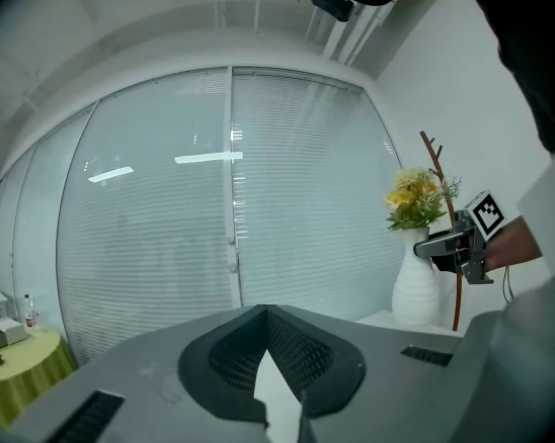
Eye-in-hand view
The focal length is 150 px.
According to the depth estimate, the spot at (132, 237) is 41.6 cm from the camera.
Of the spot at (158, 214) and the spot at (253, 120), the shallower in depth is the spot at (158, 214).
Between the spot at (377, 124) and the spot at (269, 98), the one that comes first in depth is the spot at (269, 98).
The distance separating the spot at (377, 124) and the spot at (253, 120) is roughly 79.5 cm.
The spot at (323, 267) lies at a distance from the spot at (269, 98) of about 84.3 cm.
